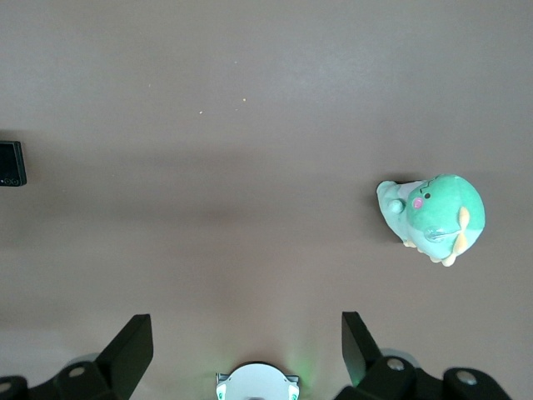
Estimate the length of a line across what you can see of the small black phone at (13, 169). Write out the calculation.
Real span: about 8.2 cm
Edges: (13, 142), (13, 186)
Span in the image = 186 - 142 = 44 px
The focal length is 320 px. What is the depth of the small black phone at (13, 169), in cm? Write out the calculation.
Distance from the camera = focal length * real span / span in the image = 320 * 8.2 / 44 = 59.6 cm
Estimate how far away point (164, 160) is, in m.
0.595
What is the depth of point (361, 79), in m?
0.551
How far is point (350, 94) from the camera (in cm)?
55.8
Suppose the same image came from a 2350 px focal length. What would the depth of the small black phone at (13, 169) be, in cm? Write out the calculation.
Distance from the camera = focal length * real span / span in the image = 2350 * 8.2 / 44 = 438.0 cm
